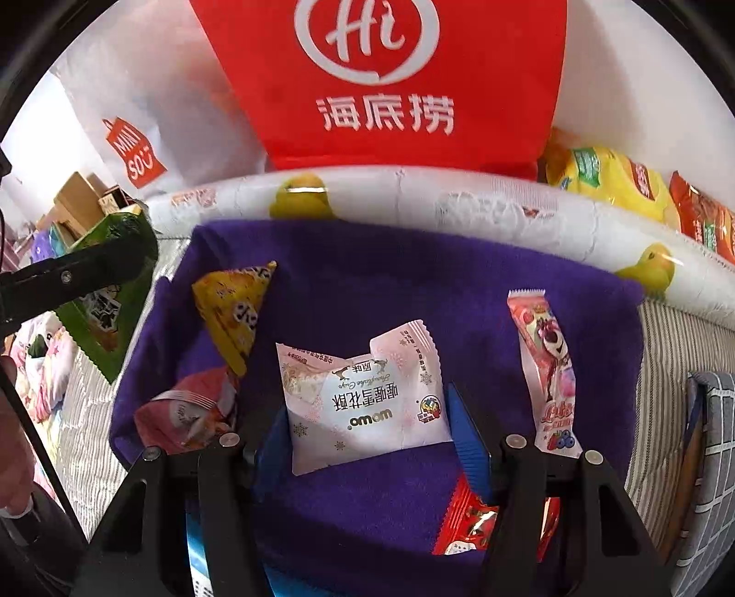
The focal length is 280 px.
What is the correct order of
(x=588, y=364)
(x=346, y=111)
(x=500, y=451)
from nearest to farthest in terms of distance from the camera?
(x=500, y=451) → (x=588, y=364) → (x=346, y=111)

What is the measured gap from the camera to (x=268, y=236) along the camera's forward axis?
0.200m

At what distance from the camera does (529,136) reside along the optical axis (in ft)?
0.437

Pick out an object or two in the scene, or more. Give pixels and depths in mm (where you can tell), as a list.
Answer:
- checked cloth [716,459]
- long pink strawberry-bear packet [546,362]: 133 mm
- yellow triangular packet [234,312]: 162 mm
- red candy packet [468,524]: 106 mm

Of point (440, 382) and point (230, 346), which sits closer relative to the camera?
point (440, 382)

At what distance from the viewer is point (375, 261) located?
7.35 inches

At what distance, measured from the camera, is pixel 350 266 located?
0.637ft

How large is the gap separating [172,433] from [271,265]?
143mm

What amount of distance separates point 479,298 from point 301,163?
181mm

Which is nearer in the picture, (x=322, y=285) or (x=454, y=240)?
(x=454, y=240)

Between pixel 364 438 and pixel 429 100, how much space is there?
181 mm

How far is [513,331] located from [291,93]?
22.0 cm

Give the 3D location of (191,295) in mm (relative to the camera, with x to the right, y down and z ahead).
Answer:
(-149, -13, 198)

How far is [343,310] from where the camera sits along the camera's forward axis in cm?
18.9

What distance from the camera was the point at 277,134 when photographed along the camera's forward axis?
0.616ft

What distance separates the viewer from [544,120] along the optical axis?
0.120 meters

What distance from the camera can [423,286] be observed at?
0.182m

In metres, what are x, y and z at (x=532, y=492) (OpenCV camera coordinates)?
(0.039, 0.045, 0.051)
